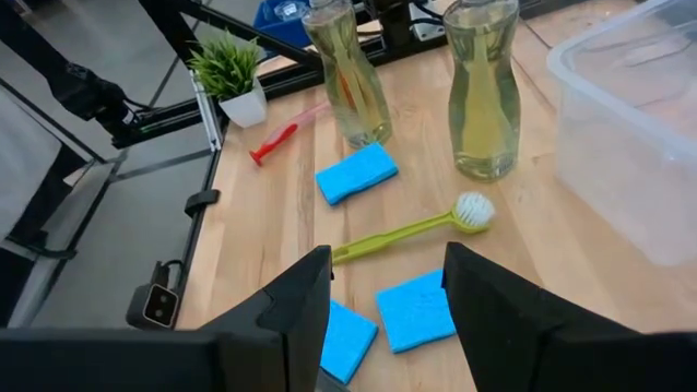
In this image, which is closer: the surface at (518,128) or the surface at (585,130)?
surface at (585,130)
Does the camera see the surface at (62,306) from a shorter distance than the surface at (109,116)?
No
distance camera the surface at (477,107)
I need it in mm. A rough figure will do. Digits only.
354
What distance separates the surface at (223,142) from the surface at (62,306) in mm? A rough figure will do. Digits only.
1768
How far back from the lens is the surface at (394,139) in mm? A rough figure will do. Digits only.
520
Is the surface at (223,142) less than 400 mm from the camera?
No
